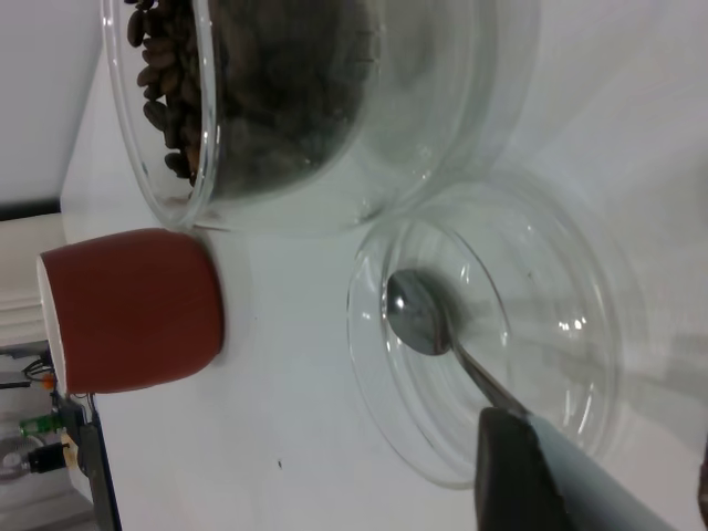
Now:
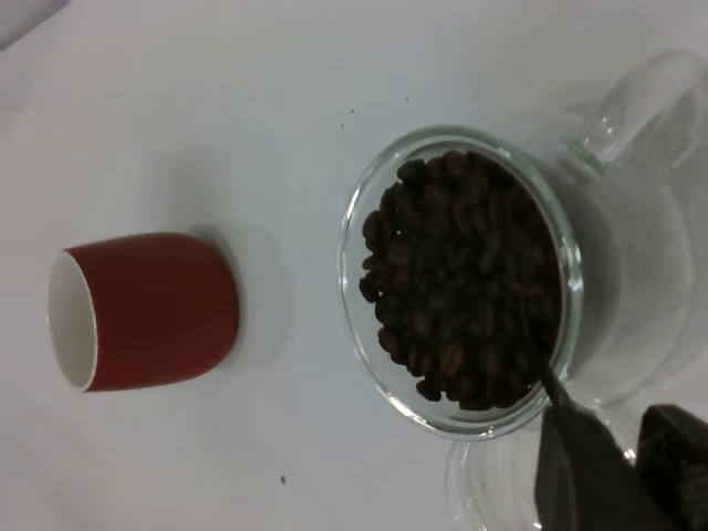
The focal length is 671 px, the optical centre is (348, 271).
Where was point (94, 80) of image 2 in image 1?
[115, 128]
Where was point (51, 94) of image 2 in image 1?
[99, 161]
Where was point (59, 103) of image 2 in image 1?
[103, 166]
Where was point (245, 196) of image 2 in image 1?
hidden
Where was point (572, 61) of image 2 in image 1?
out of view
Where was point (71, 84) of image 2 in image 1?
[105, 143]
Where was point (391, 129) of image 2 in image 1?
hidden
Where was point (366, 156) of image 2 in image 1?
hidden
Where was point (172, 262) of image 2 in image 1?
[141, 248]
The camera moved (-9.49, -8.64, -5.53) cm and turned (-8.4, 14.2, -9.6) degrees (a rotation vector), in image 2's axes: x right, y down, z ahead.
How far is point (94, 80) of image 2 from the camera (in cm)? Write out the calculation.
In image 1: (115, 128)
Lens distortion: small
With the camera's turn undone = (115, 128) rotated by (8.4, -14.2, 9.6) degrees = (-69, -65)
Parallax in x = -69 − 94 = -163 px
Pixels from centre = -69 − 348 = -417 px
Depth = (focal length × move right − pixels from centre × move ahead) / parallax = (671 × (-9.49) − (-417) × (-5.53)) / (-163) = (-6367.79 − 2306.01) / (-163) = -8673.8 / (-163) = 53.2 cm
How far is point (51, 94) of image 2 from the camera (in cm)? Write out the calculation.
In image 1: (99, 161)
Lens distortion: small
With the camera's turn undone = (99, 161) rotated by (8.4, -14.2, 9.6) degrees = (-94, -30)
Parallax in x = -94 − 51 = -145 px
Pixels from centre = -94 − 348 = -442 px
Depth = (focal length × move right − pixels from centre × move ahead) / parallax = (671 × (-9.49) − (-442) × (-5.53)) / (-145) = (-6367.79 − 2444.26) / (-145) = -8812.05 / (-145) = 60.8 cm
